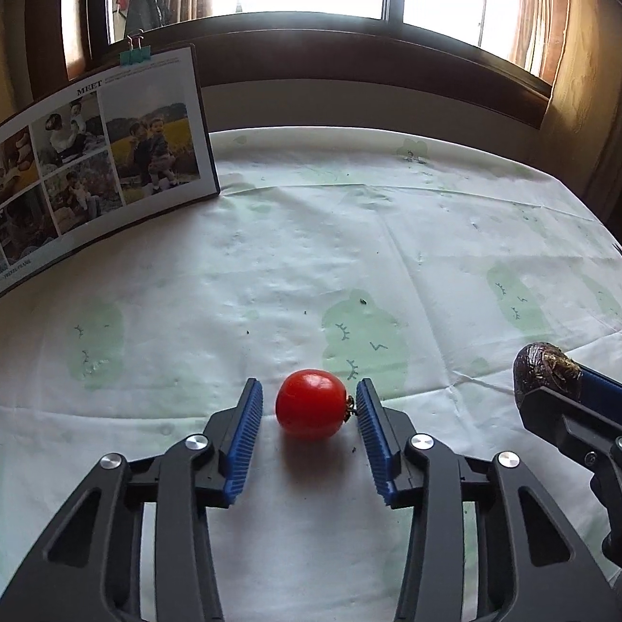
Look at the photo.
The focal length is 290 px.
I'm about to grab the small red tomato at (311, 402). How wide is it? Use centimetres.
=> The span of the small red tomato at (311, 402) from edge to edge is 2.7 cm.
